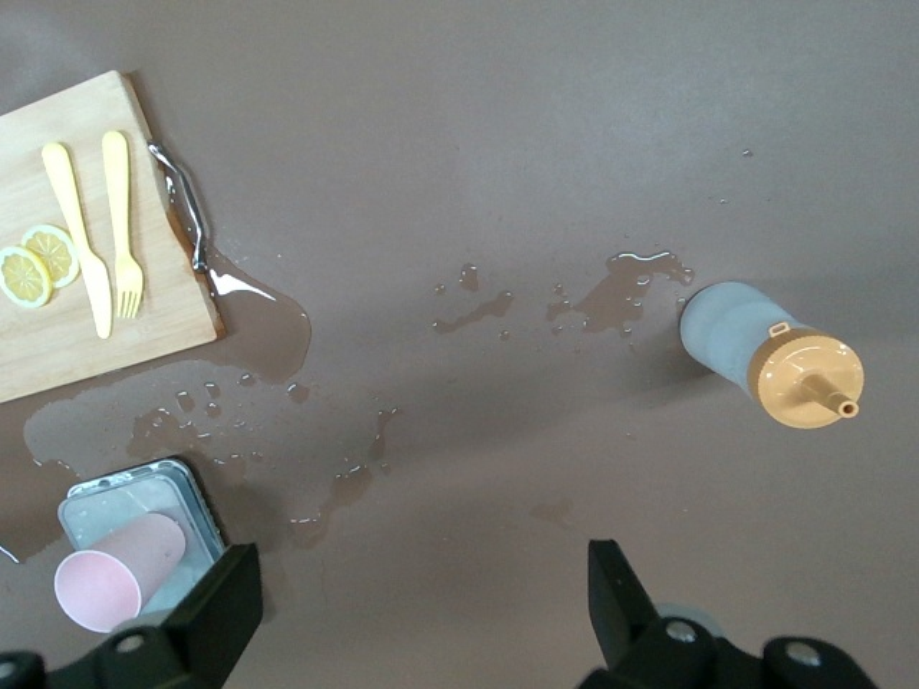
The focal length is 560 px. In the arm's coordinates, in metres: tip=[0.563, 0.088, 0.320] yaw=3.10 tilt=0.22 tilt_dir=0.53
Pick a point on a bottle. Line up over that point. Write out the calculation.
Bottle: pixel (806, 376)
Where the gripper would land: (515, 329)
Gap right in the image: about 0.169 m
Gap up in the image: about 0.010 m (measured in the arm's xy plane; from this camera angle, the point appears below the landing spot)
Image right, in the arm's axes = (cos(yaw), sin(yaw)) = (cos(3.10), sin(3.10)) = (-0.999, 0.042)
Image up, in the arm's axes = (-sin(yaw), cos(yaw)) = (-0.042, -0.999)
Move = gap right * image right + gap up * image up = 0.169 * (-0.999, 0.042) + 0.010 * (-0.042, -0.999) = (-0.169, -0.003) m
Goal = tip + move = (0.563, 0.088) + (-0.169, -0.003) = (0.394, 0.085) m
Distance to move = sqrt((-0.169)^2 + (-0.003)^2) = 0.169 m
Lined up already (within 0.02 m)? 0.169 >= 0.02, so no
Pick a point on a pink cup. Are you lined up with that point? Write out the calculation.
Pink cup: pixel (106, 582)
Where the gripper would land: (515, 329)
Gap right in the image: about -0.325 m
Gap up in the image: about -0.195 m
Image right, in the arm's axes = (cos(yaw), sin(yaw)) = (cos(3.10), sin(3.10)) = (-0.999, 0.042)
Image up, in the arm's axes = (-sin(yaw), cos(yaw)) = (-0.042, -0.999)
Move = gap right * image right + gap up * image up = -0.325 * (-0.999, 0.042) + (-0.195) * (-0.042, -0.999) = (0.333, 0.181) m
Goal = tip + move = (0.563, 0.088) + (0.333, 0.181) = (0.896, 0.269) m
Distance to move = sqrt(0.333^2 + 0.181^2) = 0.379 m
Lined up (within 0.02 m)? 0.379 >= 0.02, so no
